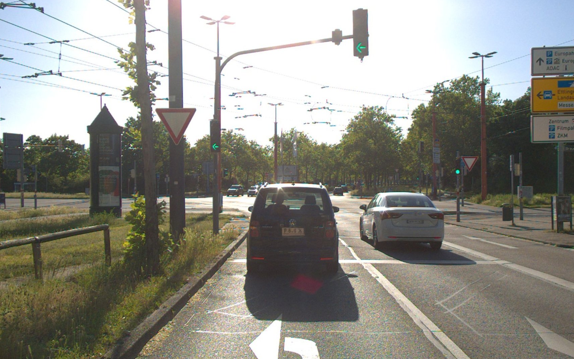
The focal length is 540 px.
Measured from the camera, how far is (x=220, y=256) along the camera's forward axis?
37.1 ft

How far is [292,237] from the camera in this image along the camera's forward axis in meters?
9.32

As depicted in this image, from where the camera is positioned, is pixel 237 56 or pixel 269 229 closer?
pixel 269 229

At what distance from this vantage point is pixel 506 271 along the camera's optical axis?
10.5 m

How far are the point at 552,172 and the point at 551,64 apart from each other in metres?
53.2

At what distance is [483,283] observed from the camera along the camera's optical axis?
8903 millimetres

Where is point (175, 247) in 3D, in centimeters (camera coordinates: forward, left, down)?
(1025, 210, 123)

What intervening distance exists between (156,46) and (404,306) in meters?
5.86

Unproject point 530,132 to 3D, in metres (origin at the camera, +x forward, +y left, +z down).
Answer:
(19.33, -8.74, -1.61)

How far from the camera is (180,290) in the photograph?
299 inches

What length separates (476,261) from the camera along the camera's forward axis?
11.7m

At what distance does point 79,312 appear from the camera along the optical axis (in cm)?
575

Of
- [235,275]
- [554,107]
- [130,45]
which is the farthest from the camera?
[554,107]

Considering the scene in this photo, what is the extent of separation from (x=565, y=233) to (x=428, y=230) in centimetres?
754

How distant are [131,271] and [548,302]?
239 inches

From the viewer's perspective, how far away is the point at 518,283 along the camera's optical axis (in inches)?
354

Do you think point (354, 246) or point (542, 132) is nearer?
point (354, 246)

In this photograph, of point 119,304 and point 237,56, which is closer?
point 119,304

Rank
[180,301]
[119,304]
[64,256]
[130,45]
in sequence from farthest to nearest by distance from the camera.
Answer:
[64,256] > [130,45] > [180,301] > [119,304]

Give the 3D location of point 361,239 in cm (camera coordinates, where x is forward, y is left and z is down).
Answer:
(1691, -234, 179)

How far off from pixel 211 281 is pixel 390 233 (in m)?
5.85

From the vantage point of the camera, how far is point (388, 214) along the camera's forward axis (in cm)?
1351

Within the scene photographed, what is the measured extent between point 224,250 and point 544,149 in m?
61.6
